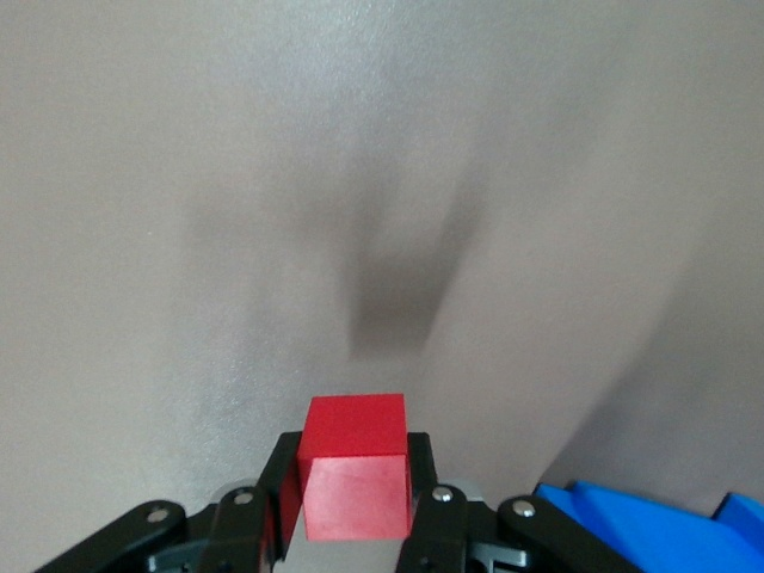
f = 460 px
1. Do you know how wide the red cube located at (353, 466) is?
1.3in
